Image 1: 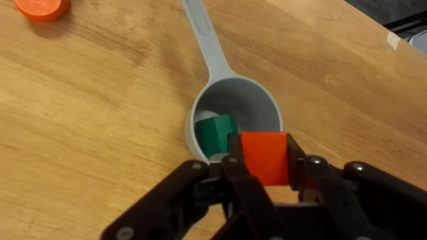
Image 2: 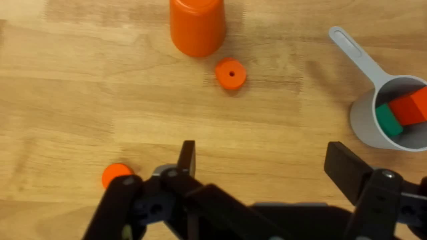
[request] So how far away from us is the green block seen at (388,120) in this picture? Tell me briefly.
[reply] 30 centimetres or so.
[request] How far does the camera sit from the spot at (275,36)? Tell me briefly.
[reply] Estimated at 34 centimetres.
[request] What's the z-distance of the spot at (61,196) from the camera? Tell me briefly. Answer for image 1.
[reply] Depth: 21 centimetres.
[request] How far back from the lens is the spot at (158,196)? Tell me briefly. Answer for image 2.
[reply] Approximately 11 centimetres.
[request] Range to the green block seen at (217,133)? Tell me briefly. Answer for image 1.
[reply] 23 centimetres from the camera.
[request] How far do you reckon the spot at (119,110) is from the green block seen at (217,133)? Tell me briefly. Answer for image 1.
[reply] Best guess: 10 centimetres.
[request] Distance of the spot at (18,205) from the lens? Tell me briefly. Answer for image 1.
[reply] 20 centimetres from the camera.
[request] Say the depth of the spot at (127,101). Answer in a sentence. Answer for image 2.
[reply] I'd estimate 32 centimetres.
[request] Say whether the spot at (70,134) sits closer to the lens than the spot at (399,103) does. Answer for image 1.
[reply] Yes
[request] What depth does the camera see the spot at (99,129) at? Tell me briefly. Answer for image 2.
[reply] Roughly 31 centimetres.
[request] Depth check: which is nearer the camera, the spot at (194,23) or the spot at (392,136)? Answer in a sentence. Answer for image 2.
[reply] It looks like the spot at (194,23) is nearer.
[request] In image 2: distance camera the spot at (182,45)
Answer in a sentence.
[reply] I'd estimate 31 centimetres.
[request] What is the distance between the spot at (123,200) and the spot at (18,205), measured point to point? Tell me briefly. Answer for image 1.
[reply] Close to 8 centimetres.
